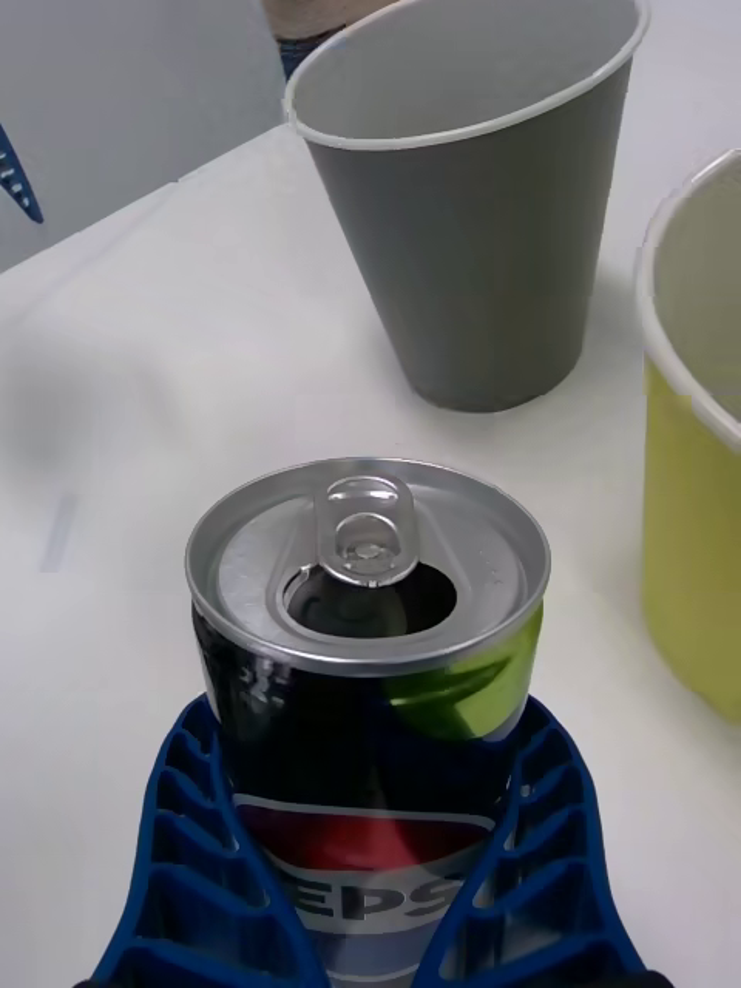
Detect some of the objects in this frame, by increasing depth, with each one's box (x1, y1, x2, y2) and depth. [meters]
- yellow paper cup: [636, 151, 741, 721]; 0.240 m
- gray paper cup: [286, 0, 648, 411]; 0.295 m

